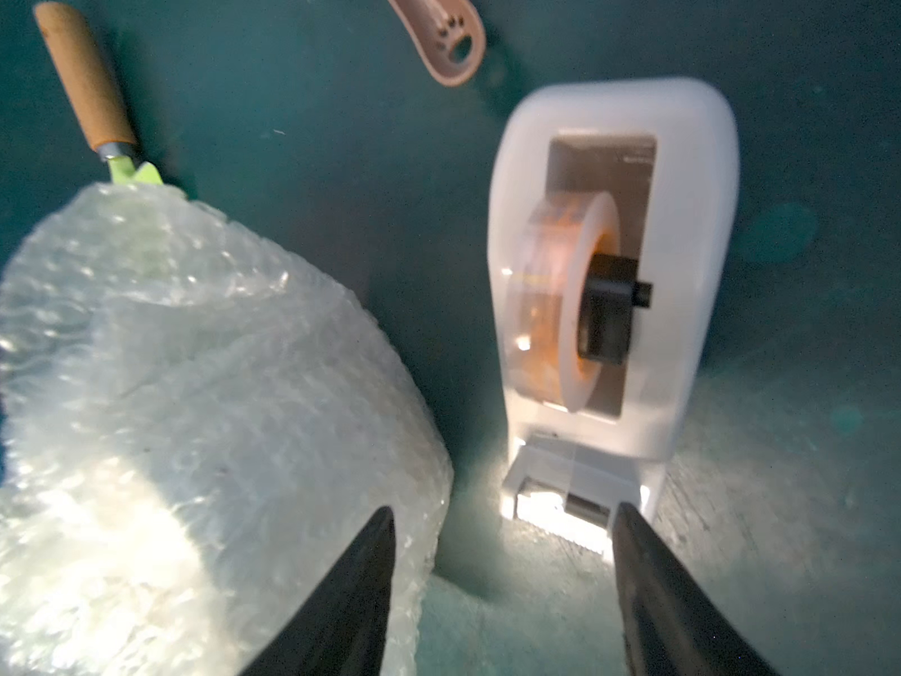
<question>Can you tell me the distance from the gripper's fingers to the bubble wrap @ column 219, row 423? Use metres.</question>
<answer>0.080 metres.</answer>
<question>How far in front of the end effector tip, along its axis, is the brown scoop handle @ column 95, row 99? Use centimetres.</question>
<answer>19.8 centimetres.</answer>
